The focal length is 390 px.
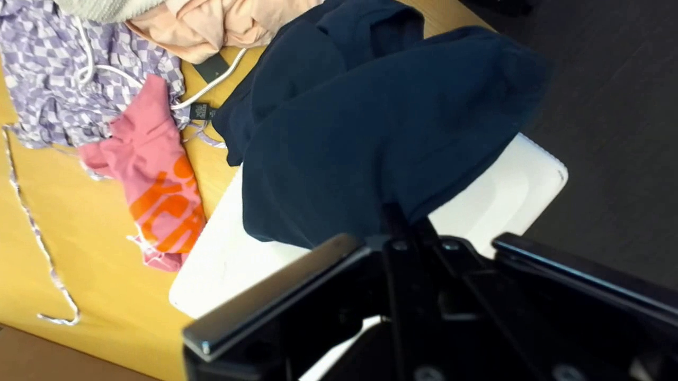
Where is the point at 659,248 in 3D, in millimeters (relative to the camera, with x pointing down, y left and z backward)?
(198, -1093, -1323)

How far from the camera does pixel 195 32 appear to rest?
1.471ft

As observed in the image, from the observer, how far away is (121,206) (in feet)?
1.891

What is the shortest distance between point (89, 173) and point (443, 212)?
485 millimetres

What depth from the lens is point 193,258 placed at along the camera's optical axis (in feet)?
1.394

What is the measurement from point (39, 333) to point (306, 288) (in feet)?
2.524

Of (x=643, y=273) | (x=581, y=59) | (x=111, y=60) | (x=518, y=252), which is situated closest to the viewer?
(x=518, y=252)

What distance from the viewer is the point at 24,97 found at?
0.527 m

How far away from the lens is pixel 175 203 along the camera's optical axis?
526 millimetres

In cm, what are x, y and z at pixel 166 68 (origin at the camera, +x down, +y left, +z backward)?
(-15.8, 22.2, -50.4)

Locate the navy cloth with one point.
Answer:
[339,143]

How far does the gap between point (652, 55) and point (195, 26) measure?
1319mm

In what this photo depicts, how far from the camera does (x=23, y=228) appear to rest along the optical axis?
601mm

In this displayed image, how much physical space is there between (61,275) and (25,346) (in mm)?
141

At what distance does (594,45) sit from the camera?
115.0cm

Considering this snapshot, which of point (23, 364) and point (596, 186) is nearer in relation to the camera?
point (23, 364)

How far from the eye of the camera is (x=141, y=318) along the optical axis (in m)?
0.630

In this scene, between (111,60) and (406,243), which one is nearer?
(406,243)
